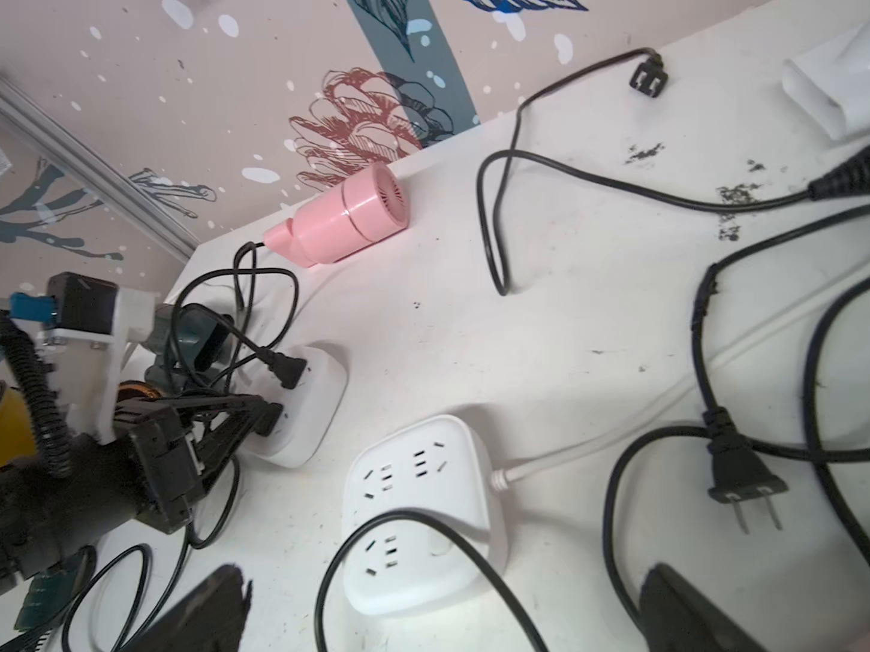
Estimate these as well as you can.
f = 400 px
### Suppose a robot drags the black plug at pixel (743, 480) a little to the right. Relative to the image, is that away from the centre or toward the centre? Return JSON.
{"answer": "away from the centre"}

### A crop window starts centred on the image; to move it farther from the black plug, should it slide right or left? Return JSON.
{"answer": "left"}

